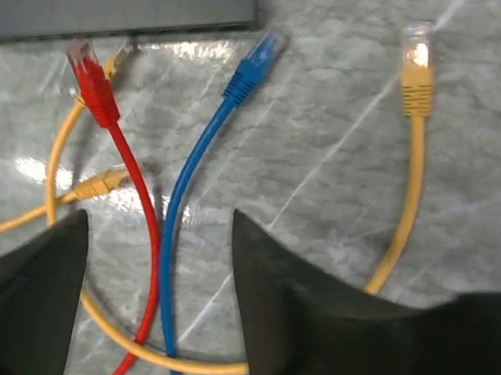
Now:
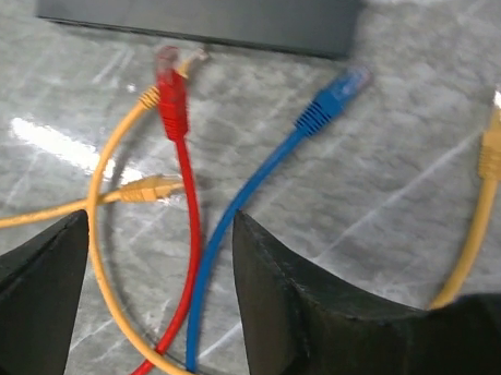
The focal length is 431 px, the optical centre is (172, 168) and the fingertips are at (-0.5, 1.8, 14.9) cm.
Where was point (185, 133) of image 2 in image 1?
[118, 120]
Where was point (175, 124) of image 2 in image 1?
[102, 112]
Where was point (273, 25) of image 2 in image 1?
[182, 6]
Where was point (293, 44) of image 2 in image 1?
[204, 21]
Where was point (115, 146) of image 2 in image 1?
[61, 148]
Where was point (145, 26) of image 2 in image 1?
[69, 29]
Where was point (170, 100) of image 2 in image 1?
[91, 89]
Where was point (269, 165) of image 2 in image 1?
[204, 139]
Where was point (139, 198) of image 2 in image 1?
[93, 194]
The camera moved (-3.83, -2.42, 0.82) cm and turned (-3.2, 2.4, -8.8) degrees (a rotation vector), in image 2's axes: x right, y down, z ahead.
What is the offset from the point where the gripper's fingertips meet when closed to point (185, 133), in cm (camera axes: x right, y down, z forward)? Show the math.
Same point in image 1: (118, 120)
Lens distortion: small
Corrected for the turn = (118, 120) rotated by (3.2, -2.4, 8.8) degrees = (109, 86)
Parallax in x = 109 - 185 = -76 px
Pixels from centre = 109 - 172 = -63 px
Depth = (focal length * move right - pixels from centre * move ahead) / parallax = (431 * (-3.83) - (-63) * 0.82) / (-76) = (-1650.73 - (-51.66)) / (-76) = -1599.07 / (-76) = 21.0 cm
Right of the camera = (x - centre x) * depth / focal length = (185 - 172) * 21.0 / 431 = 0.6 cm
Down from the camera = (y - centre y) * depth / focal length = (133 - 168) * 21.0 / 431 = -1.7 cm
Offset = (right, down, depth) - fingertips = (0.6, -1.7, 21.0) - (-0.5, 1.8, 14.9) = (1.1, -3.5, 6.1) cm
Between the fingers? no
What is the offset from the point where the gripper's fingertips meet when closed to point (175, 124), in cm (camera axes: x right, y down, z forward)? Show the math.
Same point in image 1: (102, 112)
Lens distortion: small
Corrected for the turn = (102, 112) rotated by (3.2, -2.4, 8.8) degrees = (94, 75)
Parallax in x = 94 - 175 = -81 px
Pixels from centre = 94 - 172 = -78 px
Depth = (focal length * move right - pixels from centre * move ahead) / parallax = (431 * (-3.83) - (-78) * 0.82) / (-81) = (-1650.73 - (-63.96)) / (-81) = -1586.77 / (-81) = 19.6 cm
Right of the camera = (x - centre x) * depth / focal length = (175 - 172) * 19.6 / 431 = 0.1 cm
Down from the camera = (y - centre y) * depth / focal length = (124 - 168) * 19.6 / 431 = -2.0 cm
Offset = (right, down, depth) - fingertips = (0.1, -2.0, 19.6) - (-0.5, 1.8, 14.9) = (0.6, -3.8, 4.7) cm
Between the fingers? no
